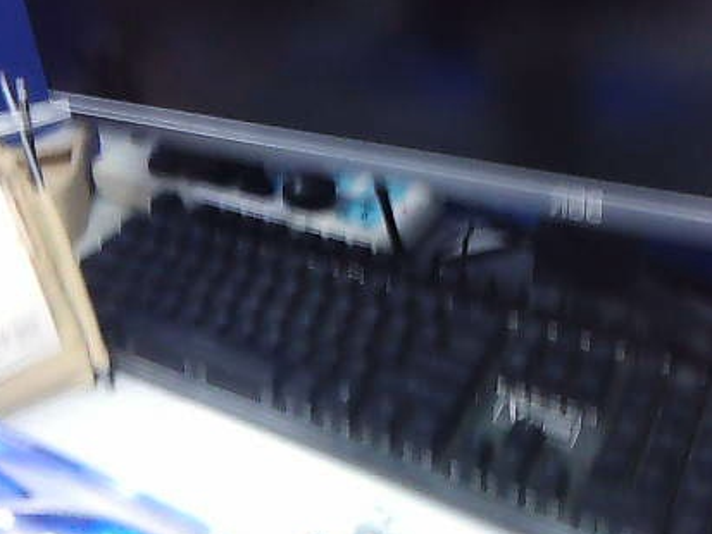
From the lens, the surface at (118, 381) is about 48.3cm away.
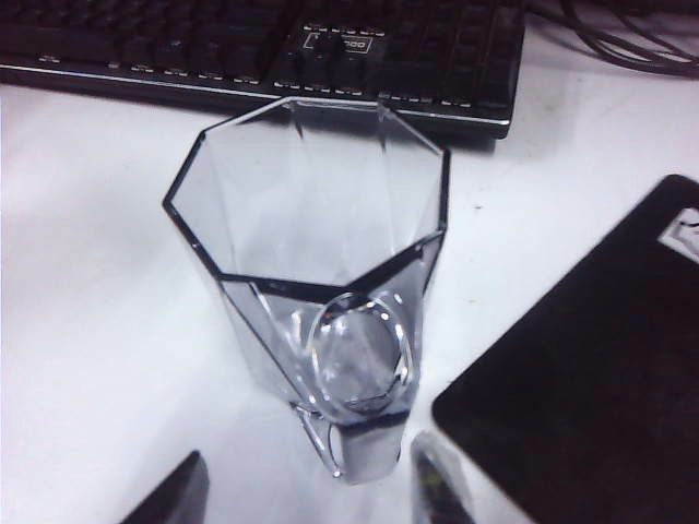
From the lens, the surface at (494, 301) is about 23.2cm away.
